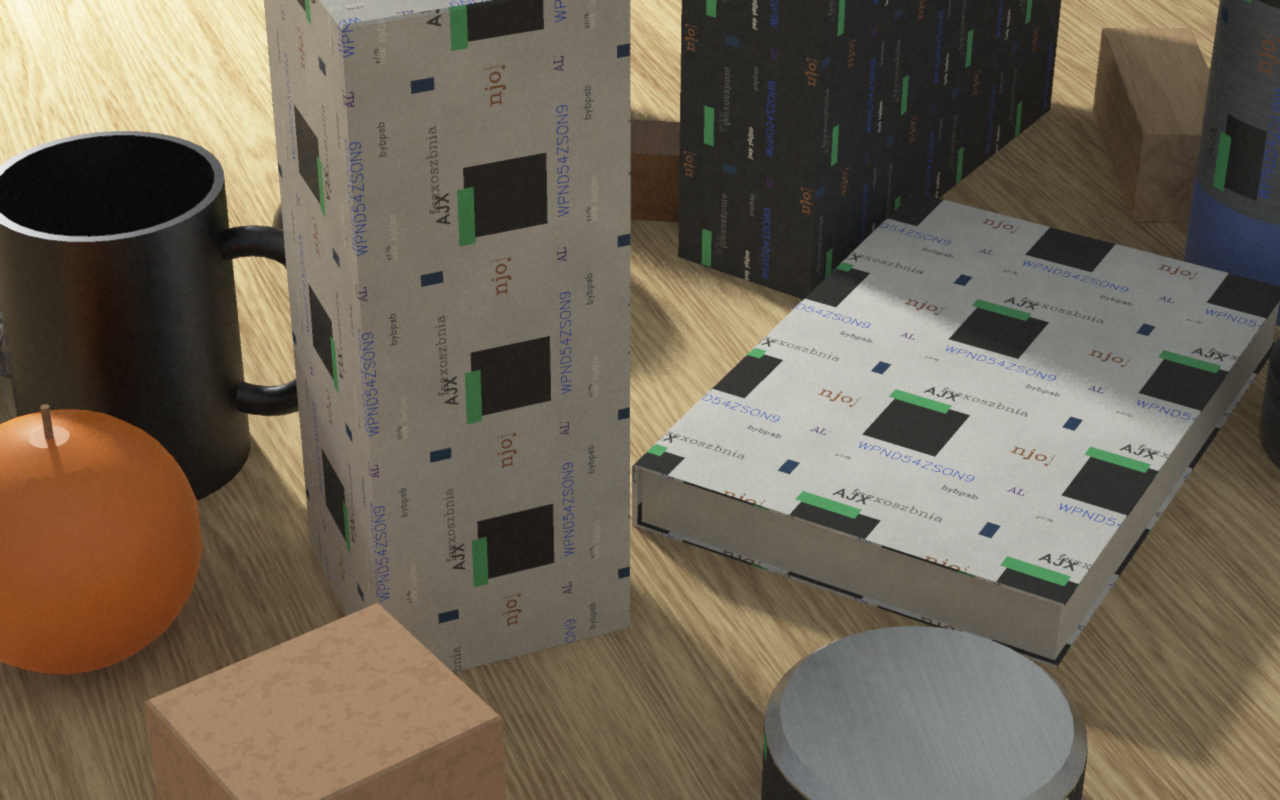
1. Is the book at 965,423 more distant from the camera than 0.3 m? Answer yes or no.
Yes
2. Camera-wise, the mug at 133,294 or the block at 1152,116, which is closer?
The mug
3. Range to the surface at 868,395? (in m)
0.802 m
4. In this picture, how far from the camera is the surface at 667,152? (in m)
0.937 m
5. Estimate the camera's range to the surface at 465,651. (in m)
0.715 m
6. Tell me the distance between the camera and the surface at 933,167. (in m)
0.952 m
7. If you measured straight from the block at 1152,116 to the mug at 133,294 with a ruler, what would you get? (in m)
0.410 m
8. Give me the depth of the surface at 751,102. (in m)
0.872 m
